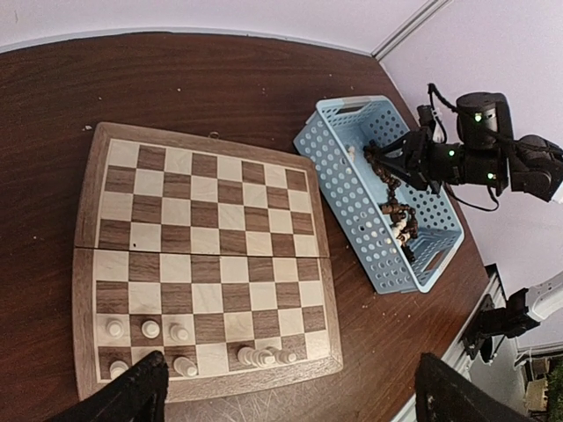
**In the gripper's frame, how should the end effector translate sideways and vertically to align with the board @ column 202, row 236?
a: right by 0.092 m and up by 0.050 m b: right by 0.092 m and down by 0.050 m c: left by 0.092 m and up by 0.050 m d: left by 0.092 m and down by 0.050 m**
d

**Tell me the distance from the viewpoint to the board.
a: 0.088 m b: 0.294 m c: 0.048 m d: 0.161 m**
b

